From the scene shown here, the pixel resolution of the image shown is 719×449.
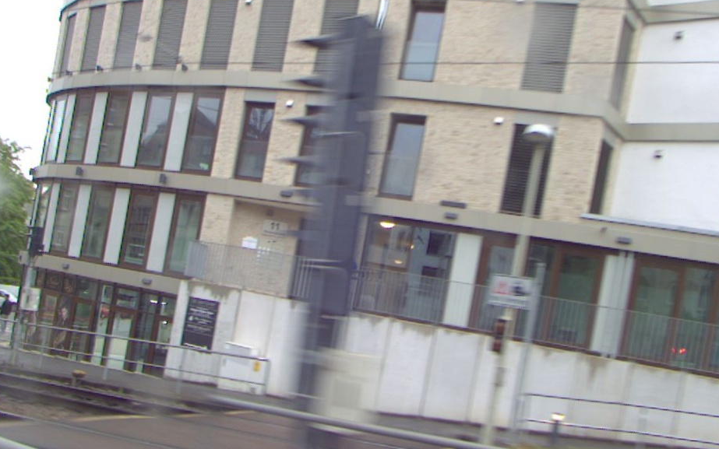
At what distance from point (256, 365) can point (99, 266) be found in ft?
26.2

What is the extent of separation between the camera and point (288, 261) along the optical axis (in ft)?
69.4

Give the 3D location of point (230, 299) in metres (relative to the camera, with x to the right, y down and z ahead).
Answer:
(-3.16, 1.77, 18.56)

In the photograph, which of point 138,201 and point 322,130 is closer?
point 322,130

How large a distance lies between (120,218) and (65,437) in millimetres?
15282

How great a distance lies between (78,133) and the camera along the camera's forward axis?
82.0 ft

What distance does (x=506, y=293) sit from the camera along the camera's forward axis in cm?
1282

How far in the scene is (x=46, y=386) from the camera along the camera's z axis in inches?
560

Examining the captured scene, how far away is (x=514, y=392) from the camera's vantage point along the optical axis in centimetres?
1584

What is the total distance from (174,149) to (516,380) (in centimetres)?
1204

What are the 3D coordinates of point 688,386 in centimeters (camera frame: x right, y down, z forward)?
(646, 307, 1514)

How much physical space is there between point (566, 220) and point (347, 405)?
576 inches

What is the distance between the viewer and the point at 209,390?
17.9m

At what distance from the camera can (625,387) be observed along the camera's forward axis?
15.4m

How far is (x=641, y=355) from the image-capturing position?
15.4 meters

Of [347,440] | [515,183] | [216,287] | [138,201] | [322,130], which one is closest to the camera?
[347,440]

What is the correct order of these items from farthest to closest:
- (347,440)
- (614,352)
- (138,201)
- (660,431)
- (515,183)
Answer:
1. (138,201)
2. (515,183)
3. (614,352)
4. (660,431)
5. (347,440)

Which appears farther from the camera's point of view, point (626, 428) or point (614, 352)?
point (614, 352)

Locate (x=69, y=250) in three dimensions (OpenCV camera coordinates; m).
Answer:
(-9.19, 0.76, 24.07)

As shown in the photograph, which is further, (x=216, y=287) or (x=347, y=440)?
(x=216, y=287)

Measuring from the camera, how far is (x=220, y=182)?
21.3 m

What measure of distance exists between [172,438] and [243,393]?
819 centimetres

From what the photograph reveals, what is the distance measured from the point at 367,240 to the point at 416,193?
14.5 meters
